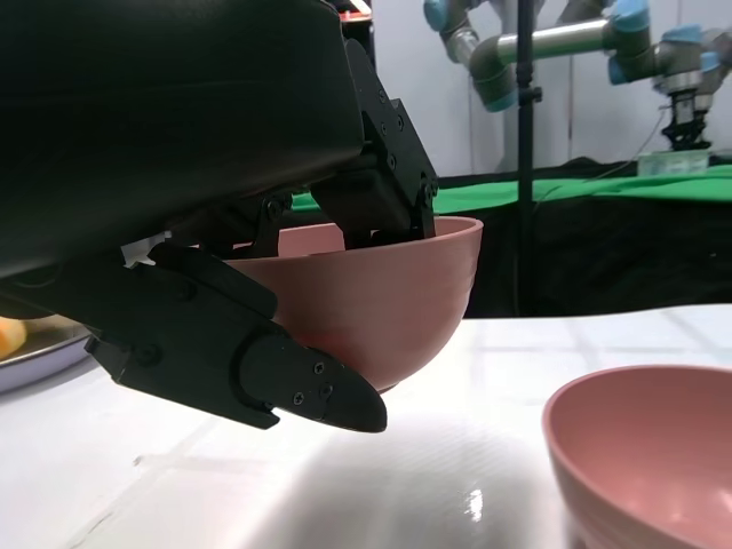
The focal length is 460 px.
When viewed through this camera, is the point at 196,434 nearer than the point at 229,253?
No

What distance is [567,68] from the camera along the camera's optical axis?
1.83m

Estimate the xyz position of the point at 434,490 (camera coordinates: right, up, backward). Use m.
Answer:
(0.029, -0.100, -0.209)

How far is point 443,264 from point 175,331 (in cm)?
7.8

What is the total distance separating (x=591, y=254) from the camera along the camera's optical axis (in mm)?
746

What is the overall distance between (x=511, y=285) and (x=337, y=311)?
701mm

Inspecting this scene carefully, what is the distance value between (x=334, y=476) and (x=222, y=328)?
5.93 inches

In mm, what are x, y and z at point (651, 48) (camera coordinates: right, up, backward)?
(678, 549, -1090)

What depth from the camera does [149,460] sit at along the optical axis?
240mm

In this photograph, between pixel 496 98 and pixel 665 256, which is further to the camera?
pixel 496 98

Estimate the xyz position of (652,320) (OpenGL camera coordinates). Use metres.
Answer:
(0.257, -0.043, -0.413)

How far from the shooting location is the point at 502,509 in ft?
0.65

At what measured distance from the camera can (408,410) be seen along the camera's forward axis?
11.09 inches

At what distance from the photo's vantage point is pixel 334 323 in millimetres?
130

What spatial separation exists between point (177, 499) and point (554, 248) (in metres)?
0.69

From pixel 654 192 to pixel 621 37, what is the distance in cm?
55.1

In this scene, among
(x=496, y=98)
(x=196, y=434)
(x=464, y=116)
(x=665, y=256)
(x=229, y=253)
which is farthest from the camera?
(x=464, y=116)

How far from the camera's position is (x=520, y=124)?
2.402ft

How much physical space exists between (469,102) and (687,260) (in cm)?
144.9

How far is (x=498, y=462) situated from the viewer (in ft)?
0.74

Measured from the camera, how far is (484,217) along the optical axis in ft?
2.55

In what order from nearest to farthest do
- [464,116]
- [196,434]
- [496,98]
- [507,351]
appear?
[196,434]
[507,351]
[496,98]
[464,116]

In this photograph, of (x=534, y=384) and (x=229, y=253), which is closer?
(x=229, y=253)
